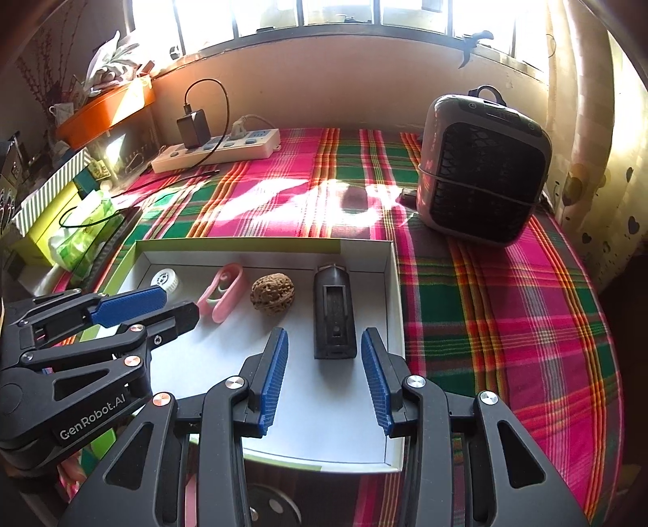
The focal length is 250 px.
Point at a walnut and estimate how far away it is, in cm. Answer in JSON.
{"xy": [273, 291], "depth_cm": 16.3}
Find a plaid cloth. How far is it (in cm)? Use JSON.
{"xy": [511, 321], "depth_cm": 16.1}
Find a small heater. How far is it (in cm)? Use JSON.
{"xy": [484, 156], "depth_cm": 14.8}
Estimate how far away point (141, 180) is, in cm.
38.6
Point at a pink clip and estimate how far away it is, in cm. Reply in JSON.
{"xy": [230, 282], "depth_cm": 18.7}
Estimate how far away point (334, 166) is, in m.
0.322
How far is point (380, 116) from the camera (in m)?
0.411
